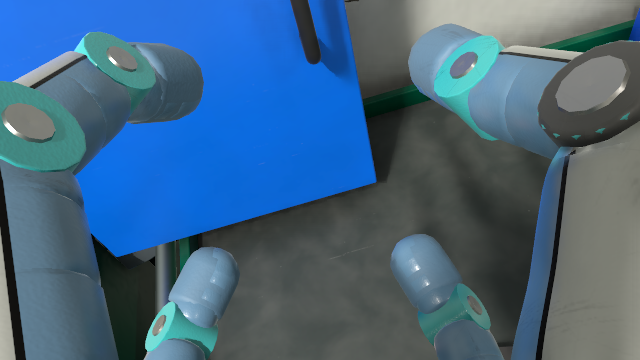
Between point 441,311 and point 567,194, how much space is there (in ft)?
0.267

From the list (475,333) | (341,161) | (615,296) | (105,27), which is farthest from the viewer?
(341,161)

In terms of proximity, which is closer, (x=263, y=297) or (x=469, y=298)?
(x=469, y=298)

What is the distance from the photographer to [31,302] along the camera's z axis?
0.048m

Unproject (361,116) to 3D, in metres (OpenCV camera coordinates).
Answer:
(0.034, -0.052, 0.414)

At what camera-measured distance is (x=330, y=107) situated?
0.399 m

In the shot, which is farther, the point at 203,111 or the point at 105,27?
the point at 203,111

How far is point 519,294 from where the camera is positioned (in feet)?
1.393

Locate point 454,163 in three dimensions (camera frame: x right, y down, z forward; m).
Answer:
(0.138, -0.017, 0.519)

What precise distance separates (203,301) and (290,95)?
0.268m

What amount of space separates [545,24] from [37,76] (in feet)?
2.037

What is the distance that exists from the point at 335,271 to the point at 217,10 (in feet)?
0.849

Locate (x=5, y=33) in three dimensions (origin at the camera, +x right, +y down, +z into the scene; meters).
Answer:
(-0.187, -0.087, 0.301)

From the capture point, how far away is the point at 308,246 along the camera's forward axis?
1.620ft

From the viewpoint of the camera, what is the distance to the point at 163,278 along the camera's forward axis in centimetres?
55.0

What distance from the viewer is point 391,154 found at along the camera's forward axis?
54.3 cm

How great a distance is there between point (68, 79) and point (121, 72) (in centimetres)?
1.2

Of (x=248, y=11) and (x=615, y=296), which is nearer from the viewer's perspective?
(x=615, y=296)

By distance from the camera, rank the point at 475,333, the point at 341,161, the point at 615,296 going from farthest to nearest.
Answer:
the point at 341,161 → the point at 475,333 → the point at 615,296

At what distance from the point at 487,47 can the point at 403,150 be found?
0.461 metres

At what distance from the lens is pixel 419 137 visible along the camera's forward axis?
54.9 cm

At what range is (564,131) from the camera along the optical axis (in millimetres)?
62

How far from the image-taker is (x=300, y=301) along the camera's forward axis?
0.460 m
